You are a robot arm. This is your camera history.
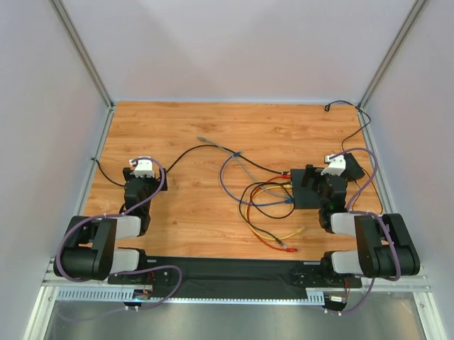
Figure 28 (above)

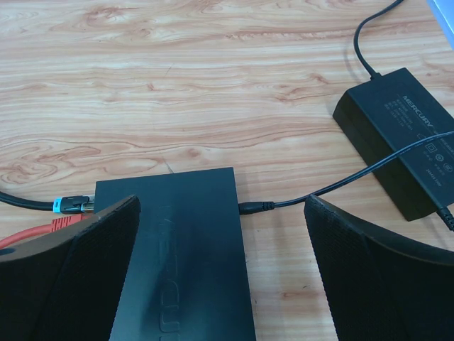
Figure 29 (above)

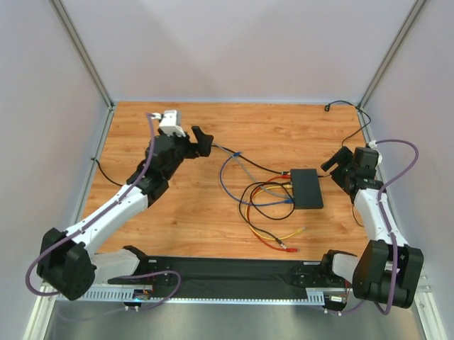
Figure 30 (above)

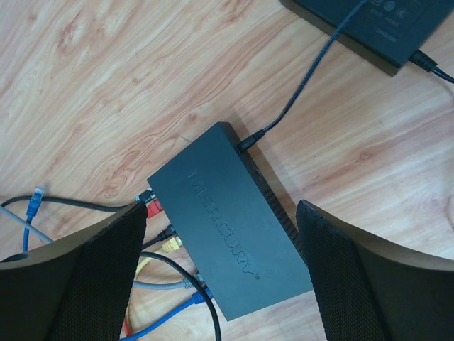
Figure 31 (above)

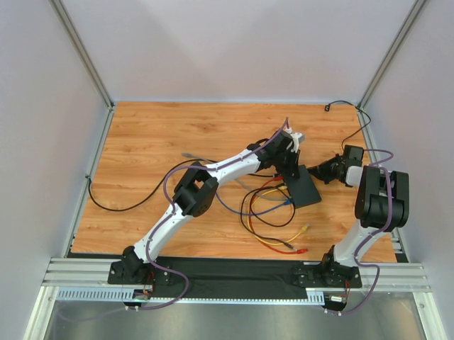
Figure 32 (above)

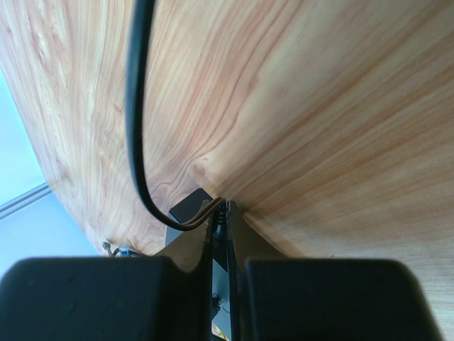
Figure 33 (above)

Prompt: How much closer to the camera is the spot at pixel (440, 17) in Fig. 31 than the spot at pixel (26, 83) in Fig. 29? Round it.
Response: 11 centimetres

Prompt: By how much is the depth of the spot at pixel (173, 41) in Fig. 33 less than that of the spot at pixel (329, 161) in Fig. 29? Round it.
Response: 11 centimetres

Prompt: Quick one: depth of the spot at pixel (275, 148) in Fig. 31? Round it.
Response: 24 centimetres

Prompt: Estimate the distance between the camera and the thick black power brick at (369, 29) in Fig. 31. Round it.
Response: 17 centimetres

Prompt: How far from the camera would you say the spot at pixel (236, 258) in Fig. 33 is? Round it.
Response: 7 centimetres

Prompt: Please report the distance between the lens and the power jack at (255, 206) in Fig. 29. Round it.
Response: 19 centimetres

